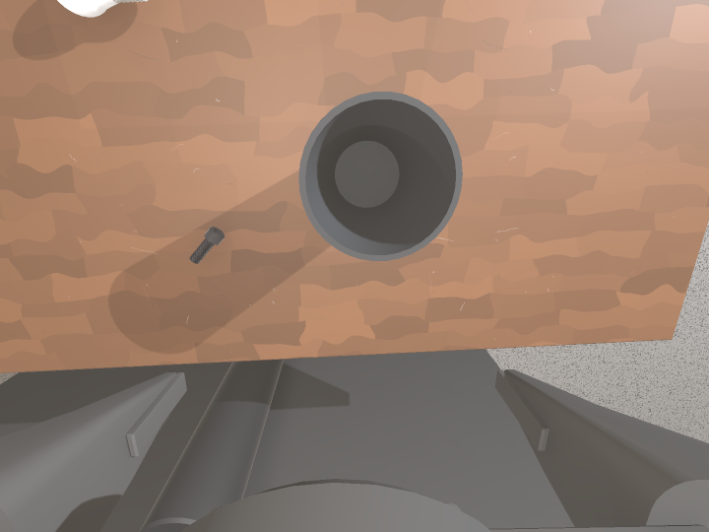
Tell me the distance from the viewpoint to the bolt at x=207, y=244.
0.237 metres

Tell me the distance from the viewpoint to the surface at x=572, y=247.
0.258 metres

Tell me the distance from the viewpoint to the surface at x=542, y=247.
0.257 metres

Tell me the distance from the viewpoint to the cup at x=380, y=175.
0.232 metres

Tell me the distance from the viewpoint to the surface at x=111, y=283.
0.254 metres

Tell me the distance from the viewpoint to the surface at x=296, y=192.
0.237 metres

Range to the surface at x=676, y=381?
1.058 metres

